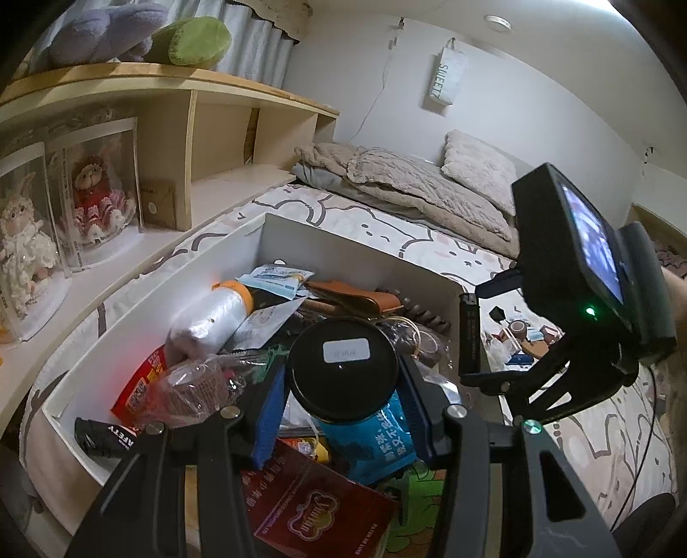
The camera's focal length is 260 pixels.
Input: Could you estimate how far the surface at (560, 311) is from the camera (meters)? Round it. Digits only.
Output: 0.08
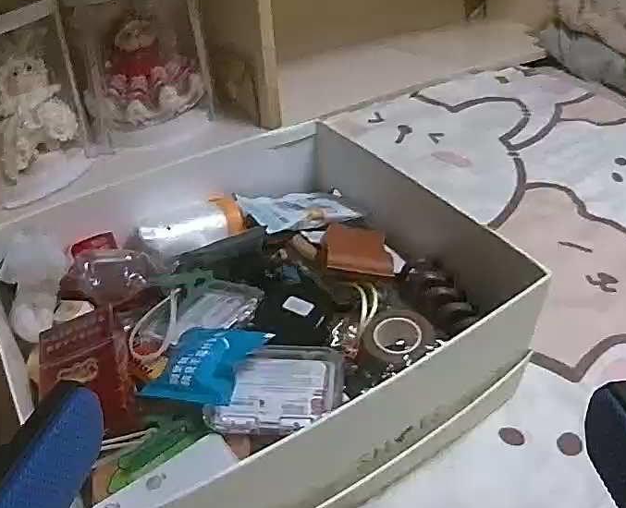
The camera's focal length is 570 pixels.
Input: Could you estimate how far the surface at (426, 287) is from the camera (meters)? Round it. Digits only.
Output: 0.37
